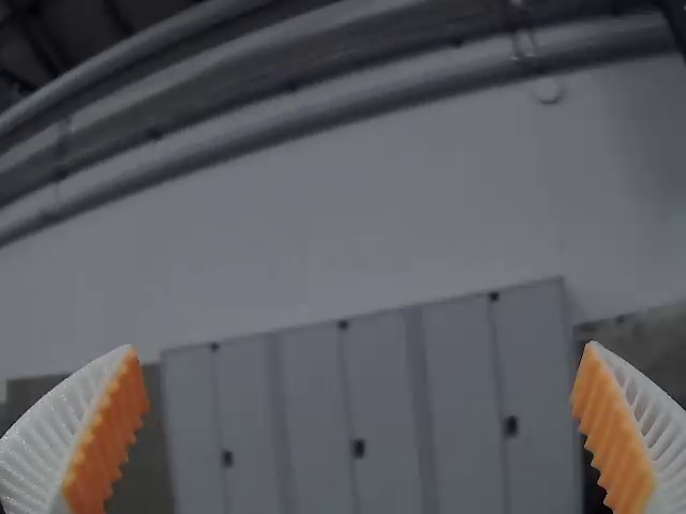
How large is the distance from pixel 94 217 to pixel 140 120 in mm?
1082

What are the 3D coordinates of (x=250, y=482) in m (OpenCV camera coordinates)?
(-0.721, 1.539, 3.956)

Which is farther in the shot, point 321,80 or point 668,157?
point 321,80

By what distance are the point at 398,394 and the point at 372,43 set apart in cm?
285.2

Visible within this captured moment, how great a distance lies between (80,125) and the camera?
218.28 inches

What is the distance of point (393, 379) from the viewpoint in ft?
12.34

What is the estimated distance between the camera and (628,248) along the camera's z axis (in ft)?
12.57

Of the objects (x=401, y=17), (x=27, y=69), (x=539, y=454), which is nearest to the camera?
(x=539, y=454)

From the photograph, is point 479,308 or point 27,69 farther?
point 27,69

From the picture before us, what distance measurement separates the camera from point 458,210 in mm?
4262

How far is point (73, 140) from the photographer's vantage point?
560.8 centimetres

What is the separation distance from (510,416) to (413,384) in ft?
2.19

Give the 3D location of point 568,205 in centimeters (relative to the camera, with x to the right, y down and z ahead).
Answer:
(157.5, -45.6, 402.0)

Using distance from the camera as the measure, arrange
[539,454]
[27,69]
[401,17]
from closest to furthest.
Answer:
1. [539,454]
2. [401,17]
3. [27,69]

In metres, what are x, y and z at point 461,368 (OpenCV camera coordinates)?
(0.691, 0.631, 3.623)

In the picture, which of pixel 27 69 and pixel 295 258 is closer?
pixel 295 258

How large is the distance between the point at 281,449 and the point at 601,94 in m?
3.59

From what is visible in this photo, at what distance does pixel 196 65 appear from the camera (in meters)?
5.05

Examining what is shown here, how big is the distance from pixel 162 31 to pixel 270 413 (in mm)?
3647

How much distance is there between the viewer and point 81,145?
5.57m

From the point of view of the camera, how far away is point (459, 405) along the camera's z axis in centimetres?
358.4

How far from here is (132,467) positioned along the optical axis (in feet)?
14.22

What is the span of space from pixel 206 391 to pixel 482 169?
2.63 meters
